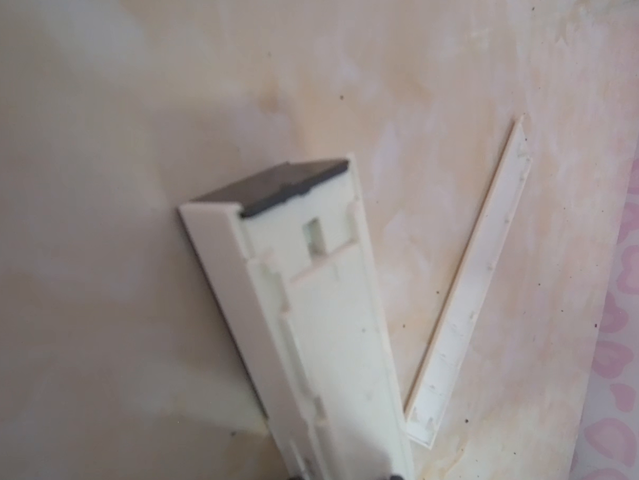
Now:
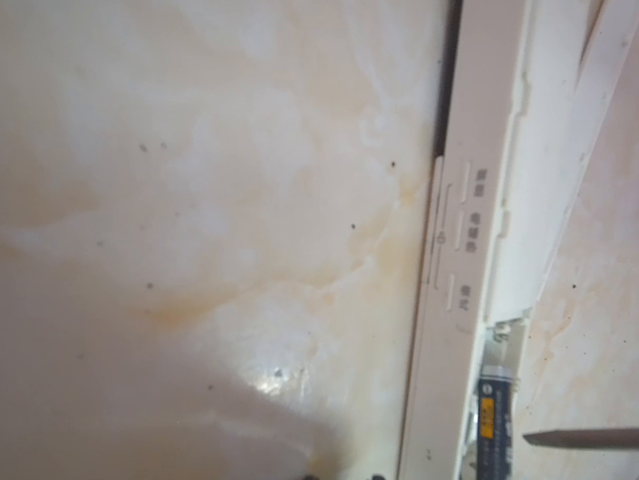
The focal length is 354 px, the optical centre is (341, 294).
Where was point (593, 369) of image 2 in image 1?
out of view
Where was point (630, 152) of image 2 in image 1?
[514, 299]
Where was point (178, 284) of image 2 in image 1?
out of view
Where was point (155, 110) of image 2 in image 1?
out of view
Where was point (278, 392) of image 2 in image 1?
out of view
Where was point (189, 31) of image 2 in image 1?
[45, 294]
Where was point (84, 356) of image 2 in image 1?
out of view
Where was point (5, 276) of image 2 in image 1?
out of view
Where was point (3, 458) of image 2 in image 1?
out of view
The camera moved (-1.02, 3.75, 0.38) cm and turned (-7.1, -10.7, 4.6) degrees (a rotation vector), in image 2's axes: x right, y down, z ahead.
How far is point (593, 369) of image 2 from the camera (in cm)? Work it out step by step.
Same point in image 1: out of view, so can't triangulate
Depth ≈ 22.3 cm
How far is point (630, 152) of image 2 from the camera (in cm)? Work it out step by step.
Same point in image 1: (514, 299)
Lens distortion: small, but non-square pixels can throw off triangulation
Depth ≈ 18.9 cm
